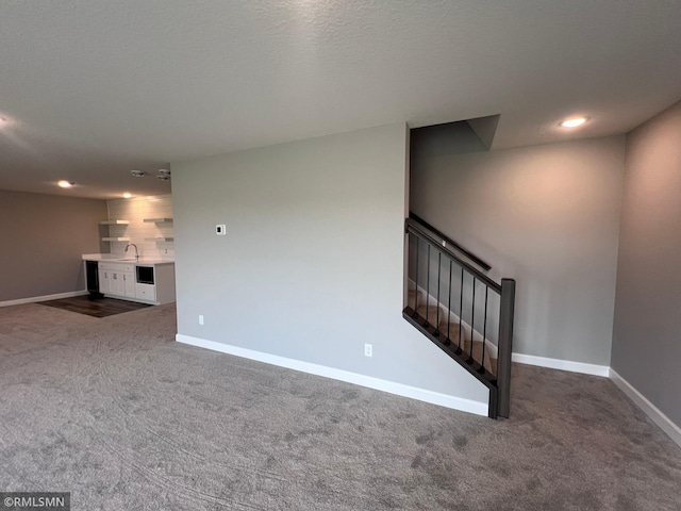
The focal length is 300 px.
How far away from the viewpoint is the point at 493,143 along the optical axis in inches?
118

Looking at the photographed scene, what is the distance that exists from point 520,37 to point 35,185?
740 cm

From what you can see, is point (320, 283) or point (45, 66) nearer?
point (45, 66)

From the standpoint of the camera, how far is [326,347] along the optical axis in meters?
2.98

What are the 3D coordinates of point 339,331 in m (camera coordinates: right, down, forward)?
(-0.01, 0.73, 2.89)

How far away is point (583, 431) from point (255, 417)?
2.39m

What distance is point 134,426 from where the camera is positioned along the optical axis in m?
2.20

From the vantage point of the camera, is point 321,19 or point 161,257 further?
point 161,257

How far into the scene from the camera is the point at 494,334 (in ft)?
11.1

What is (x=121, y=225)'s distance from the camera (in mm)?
7340

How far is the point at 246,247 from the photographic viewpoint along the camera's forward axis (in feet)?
11.0

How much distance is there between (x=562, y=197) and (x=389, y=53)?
2517 millimetres

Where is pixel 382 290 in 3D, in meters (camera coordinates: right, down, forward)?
(0.37, 0.30, 2.64)

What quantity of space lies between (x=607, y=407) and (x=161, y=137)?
455 cm

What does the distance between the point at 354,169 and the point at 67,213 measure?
24.4 ft

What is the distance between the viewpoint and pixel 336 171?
2785 millimetres

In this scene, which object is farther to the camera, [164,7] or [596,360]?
[596,360]

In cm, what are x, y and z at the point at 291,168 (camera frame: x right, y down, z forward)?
(-50, -87, 303)

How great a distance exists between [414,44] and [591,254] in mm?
2794

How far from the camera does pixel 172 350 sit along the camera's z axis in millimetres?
3654

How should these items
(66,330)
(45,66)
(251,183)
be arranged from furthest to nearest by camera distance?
(66,330), (251,183), (45,66)

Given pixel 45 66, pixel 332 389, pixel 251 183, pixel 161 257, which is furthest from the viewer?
pixel 161 257

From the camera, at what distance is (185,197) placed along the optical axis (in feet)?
12.3
